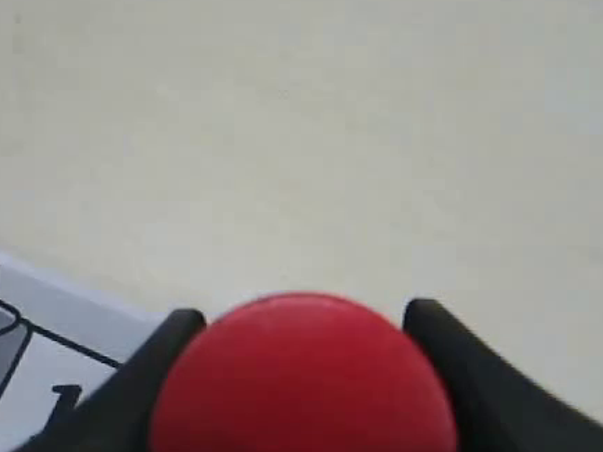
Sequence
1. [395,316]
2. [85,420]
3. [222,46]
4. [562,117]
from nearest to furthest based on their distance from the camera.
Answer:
1. [85,420]
2. [395,316]
3. [562,117]
4. [222,46]

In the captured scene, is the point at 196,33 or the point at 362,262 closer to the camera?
the point at 362,262

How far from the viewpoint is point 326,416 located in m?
0.08

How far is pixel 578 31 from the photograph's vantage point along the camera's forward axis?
277 mm

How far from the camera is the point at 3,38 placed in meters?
0.29

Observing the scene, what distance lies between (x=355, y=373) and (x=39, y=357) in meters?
0.19

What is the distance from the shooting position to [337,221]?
25.6 cm

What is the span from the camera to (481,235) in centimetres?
25.1

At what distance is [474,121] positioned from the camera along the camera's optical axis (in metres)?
0.27

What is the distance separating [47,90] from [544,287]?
0.690ft

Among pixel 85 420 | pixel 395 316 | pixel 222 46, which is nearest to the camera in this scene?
pixel 85 420

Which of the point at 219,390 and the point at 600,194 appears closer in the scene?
the point at 219,390

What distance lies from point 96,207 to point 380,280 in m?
0.11

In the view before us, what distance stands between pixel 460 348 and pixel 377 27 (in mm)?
212

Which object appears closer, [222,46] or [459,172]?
[459,172]

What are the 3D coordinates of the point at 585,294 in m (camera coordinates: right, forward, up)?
(0.097, 0.241, -0.023)

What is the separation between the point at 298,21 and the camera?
287 mm

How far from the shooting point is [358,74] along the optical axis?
0.28 m

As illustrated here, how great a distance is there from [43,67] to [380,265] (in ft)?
0.54

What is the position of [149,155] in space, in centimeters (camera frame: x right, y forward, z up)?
(-6.1, 27.0, 2.8)

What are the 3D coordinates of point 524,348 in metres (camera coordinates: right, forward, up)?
(0.075, 0.237, -0.041)

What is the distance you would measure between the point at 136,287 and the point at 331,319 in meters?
0.18

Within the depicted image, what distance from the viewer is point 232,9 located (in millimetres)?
292
